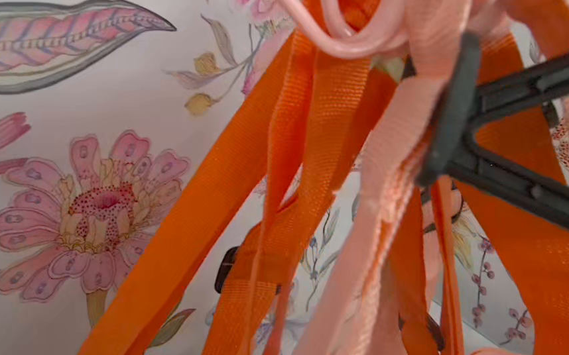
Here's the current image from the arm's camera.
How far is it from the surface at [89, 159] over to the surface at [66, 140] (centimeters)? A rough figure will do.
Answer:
2 centimetres
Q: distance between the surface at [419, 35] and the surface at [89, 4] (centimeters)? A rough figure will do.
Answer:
25 centimetres
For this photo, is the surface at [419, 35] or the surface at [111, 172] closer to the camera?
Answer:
the surface at [419, 35]
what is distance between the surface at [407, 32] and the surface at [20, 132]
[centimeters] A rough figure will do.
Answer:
27 centimetres
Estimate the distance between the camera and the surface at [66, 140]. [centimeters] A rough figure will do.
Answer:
31 centimetres
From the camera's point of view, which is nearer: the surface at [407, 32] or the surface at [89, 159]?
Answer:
the surface at [407, 32]
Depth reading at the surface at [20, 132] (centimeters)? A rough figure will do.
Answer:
29 centimetres
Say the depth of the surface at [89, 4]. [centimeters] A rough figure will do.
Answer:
28 centimetres
